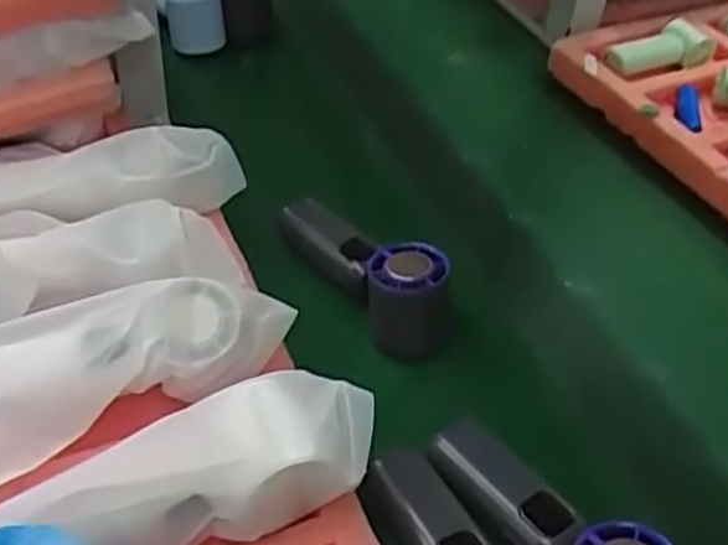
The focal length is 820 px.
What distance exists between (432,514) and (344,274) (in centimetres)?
18.0

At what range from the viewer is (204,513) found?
397mm

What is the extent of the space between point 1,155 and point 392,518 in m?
0.375

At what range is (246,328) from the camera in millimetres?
453

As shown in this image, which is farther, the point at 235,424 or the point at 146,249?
the point at 146,249

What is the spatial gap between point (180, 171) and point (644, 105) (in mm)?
415

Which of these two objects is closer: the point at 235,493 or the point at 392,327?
the point at 235,493

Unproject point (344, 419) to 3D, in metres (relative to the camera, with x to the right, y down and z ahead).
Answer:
(-0.010, 0.076, 0.421)

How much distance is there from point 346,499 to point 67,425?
0.500 feet

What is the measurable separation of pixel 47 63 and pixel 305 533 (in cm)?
35.3

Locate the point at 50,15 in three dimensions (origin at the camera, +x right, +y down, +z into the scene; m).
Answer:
(-0.220, -0.181, 0.562)

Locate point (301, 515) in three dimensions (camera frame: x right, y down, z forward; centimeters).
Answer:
(-3.2, 12.5, 41.7)

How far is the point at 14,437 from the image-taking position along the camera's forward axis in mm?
413

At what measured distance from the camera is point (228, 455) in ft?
1.242

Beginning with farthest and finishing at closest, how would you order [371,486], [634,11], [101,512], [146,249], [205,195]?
1. [634,11]
2. [205,195]
3. [146,249]
4. [371,486]
5. [101,512]

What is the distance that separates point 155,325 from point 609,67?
510 millimetres

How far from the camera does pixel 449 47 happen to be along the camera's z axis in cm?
113.3

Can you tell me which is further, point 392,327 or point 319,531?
point 392,327

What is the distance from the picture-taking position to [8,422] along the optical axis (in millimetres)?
414

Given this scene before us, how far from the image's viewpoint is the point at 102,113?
1.887 feet

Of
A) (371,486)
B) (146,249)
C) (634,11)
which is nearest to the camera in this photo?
(371,486)

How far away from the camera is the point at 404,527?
423 millimetres

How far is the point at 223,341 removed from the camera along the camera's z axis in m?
0.447
